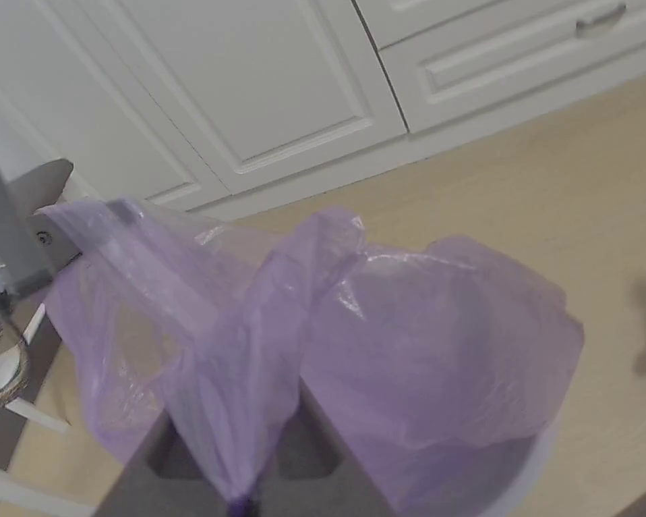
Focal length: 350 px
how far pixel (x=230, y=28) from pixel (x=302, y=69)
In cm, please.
roughly 13.7 centimeters
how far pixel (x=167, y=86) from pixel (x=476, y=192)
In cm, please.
roughly 58.6 centimeters
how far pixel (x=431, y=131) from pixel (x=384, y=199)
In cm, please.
roughly 15.7 centimeters
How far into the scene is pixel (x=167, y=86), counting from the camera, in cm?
Roughly 52.9 centimeters.
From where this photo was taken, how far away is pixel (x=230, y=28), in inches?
17.8 inches.
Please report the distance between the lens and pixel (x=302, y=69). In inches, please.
About 20.5 inches.
